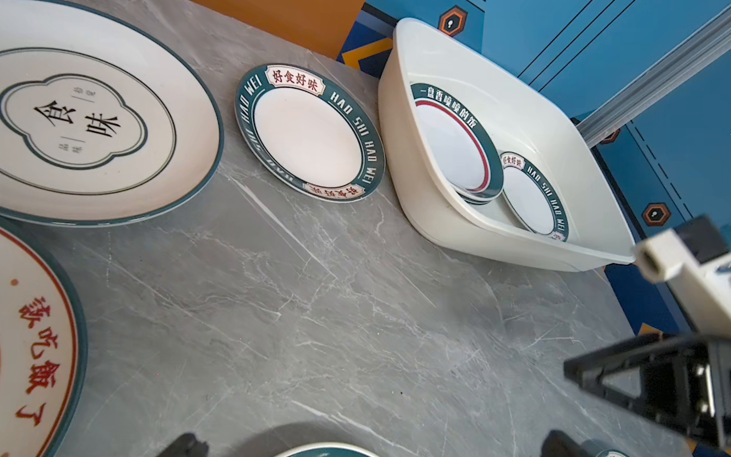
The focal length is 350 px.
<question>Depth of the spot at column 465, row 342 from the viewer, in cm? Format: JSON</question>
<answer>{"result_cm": 39.5}</answer>
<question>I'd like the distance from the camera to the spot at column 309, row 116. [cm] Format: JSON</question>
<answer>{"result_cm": 43.4}</answer>
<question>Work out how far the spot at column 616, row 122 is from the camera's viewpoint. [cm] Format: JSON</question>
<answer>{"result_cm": 74.7}</answer>
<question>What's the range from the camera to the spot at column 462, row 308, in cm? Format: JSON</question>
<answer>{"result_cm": 41.9}</answer>
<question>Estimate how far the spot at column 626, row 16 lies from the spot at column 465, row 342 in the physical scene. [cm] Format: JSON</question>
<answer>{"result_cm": 57.6}</answer>
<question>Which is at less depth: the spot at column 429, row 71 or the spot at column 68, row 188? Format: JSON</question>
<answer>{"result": "spot at column 68, row 188"}</answer>
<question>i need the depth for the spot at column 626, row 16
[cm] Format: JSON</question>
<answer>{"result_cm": 58.5}</answer>
